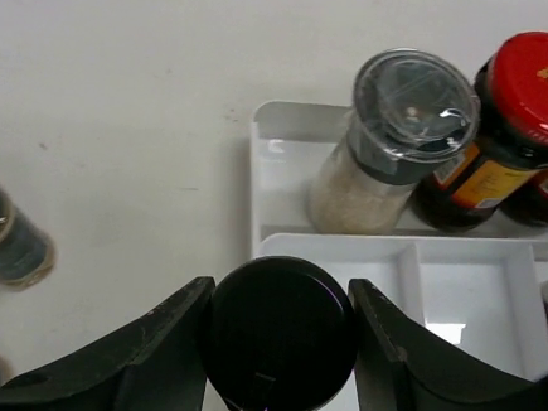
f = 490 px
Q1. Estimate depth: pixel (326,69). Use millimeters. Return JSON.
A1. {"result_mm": 403}

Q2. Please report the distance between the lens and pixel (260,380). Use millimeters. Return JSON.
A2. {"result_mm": 118}

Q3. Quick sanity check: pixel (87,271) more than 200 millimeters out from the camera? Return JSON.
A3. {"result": true}

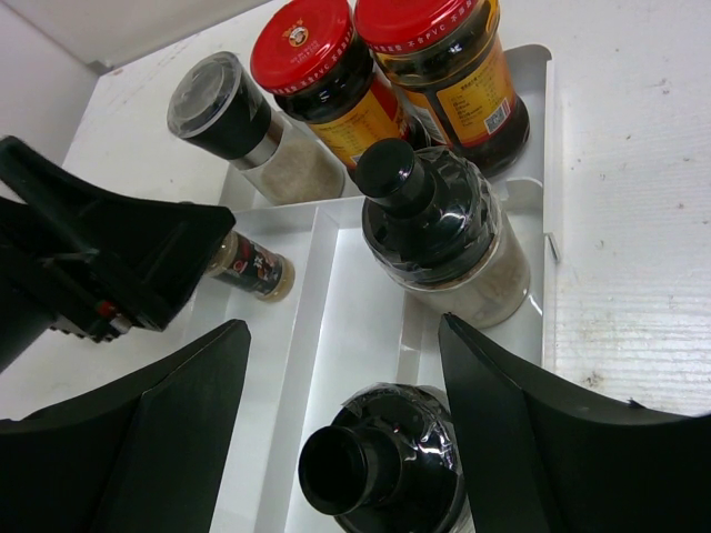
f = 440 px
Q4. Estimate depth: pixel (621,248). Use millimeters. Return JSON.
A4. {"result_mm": 249}

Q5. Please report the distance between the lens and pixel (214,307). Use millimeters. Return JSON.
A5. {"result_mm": 368}

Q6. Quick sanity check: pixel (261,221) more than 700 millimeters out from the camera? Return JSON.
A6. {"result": false}

